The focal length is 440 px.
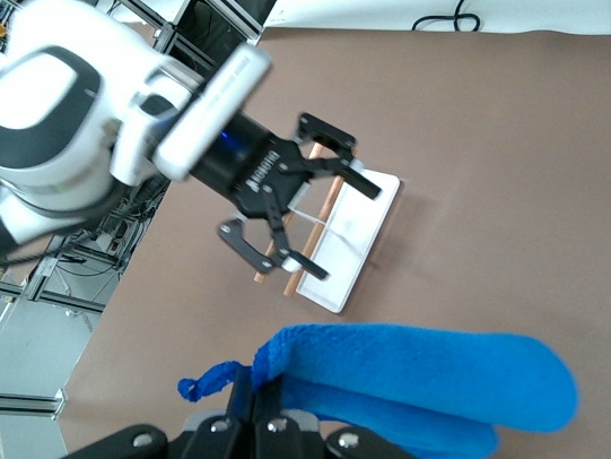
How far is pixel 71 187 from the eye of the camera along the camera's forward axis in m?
0.370

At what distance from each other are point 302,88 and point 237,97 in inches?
24.52

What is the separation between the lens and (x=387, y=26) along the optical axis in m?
0.852

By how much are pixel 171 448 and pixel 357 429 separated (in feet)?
0.163

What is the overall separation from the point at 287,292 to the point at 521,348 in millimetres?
578

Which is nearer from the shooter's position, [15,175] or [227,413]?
[227,413]

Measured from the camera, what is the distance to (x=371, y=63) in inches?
33.26

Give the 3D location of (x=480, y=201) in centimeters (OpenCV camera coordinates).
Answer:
(24.3, -3.8, 61.4)

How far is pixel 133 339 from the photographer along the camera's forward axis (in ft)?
3.375

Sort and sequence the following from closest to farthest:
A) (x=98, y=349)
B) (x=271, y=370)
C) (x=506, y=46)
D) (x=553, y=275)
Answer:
(x=271, y=370) < (x=553, y=275) < (x=506, y=46) < (x=98, y=349)

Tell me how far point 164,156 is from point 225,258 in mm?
577

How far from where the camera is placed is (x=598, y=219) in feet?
1.699

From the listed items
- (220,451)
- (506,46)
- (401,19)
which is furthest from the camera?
(401,19)

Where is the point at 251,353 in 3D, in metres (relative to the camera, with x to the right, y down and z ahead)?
(-0.098, 0.222, 0.780)

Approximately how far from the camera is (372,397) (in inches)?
6.84

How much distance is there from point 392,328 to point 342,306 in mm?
509

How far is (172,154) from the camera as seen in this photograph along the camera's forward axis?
0.351m

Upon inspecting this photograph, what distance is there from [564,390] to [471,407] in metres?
0.040

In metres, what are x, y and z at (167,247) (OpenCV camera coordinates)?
(-0.342, 0.043, 1.071)

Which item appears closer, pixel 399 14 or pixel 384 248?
pixel 384 248

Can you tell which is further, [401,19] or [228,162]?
[401,19]

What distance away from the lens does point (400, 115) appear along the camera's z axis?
756 millimetres

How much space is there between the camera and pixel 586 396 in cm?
46.7
